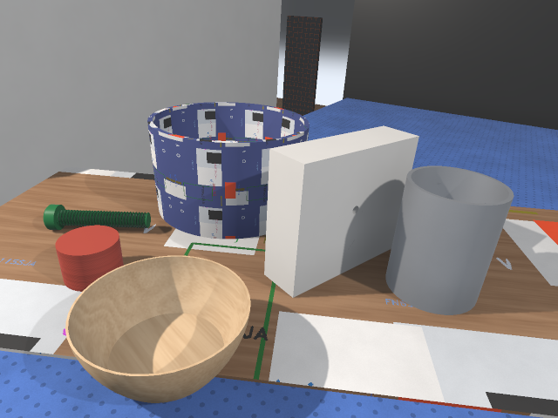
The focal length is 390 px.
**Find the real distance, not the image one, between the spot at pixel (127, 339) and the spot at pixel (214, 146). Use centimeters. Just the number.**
16.8

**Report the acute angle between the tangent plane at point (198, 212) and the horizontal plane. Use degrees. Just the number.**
88

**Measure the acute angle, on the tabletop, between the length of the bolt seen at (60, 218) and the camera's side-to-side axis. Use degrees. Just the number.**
1

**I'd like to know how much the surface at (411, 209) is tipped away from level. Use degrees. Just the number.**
90

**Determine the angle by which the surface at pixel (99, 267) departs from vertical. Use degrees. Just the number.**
0

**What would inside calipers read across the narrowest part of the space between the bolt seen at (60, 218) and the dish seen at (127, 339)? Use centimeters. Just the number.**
10.9

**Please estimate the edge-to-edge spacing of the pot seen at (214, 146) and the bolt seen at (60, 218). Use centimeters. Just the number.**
1.6

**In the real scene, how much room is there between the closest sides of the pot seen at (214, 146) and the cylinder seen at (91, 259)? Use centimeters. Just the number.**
7.0

